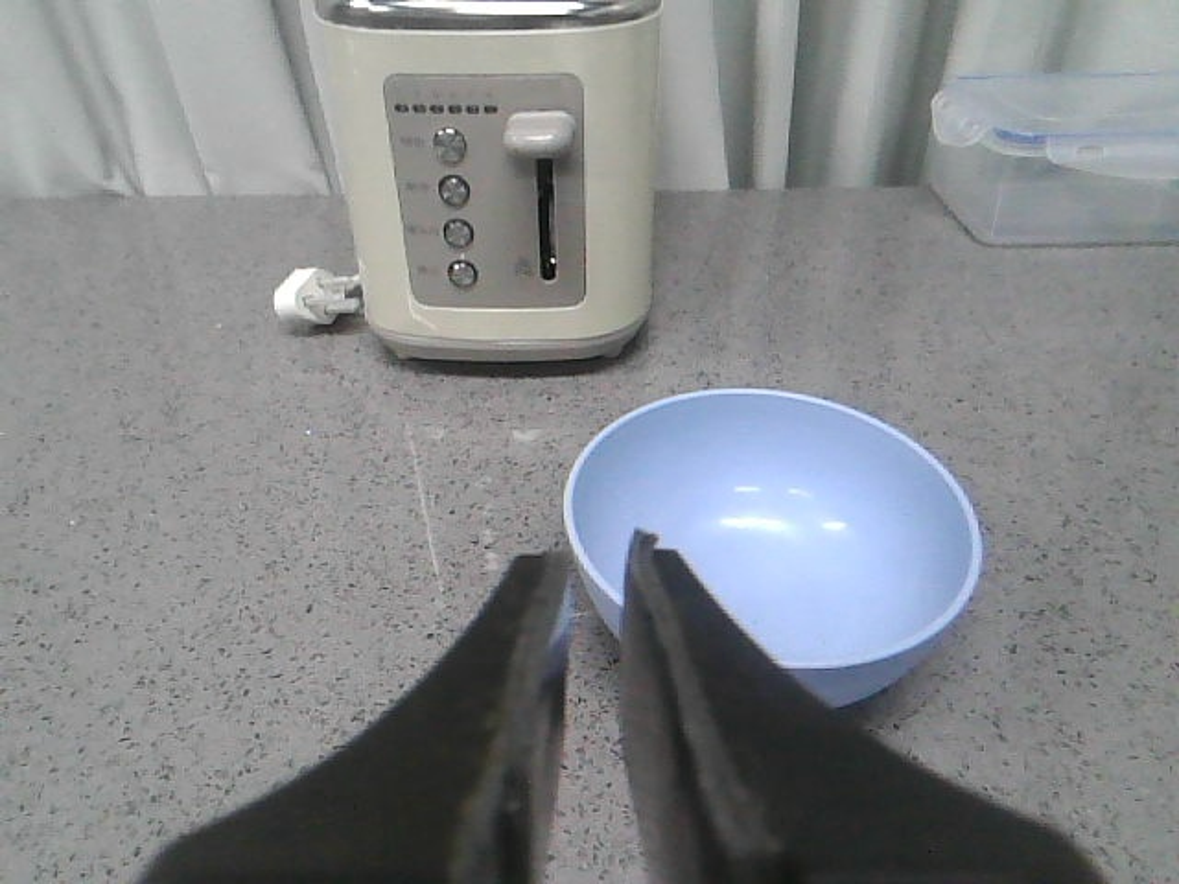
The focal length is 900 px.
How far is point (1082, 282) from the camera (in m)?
0.545
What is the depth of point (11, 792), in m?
0.280
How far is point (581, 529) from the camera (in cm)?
30.7
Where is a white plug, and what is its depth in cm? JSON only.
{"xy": [314, 295], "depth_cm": 49.2}
